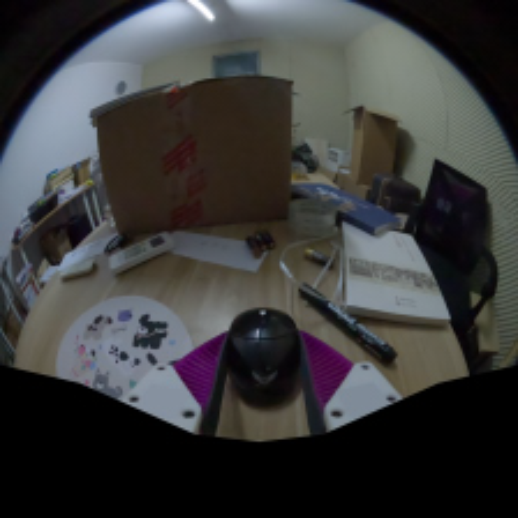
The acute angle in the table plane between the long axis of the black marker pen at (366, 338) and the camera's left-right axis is 54 degrees.
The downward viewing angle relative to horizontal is 35 degrees.
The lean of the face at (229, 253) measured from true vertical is 89 degrees.
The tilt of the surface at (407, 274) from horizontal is 1 degree.
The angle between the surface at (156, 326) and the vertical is 90 degrees.
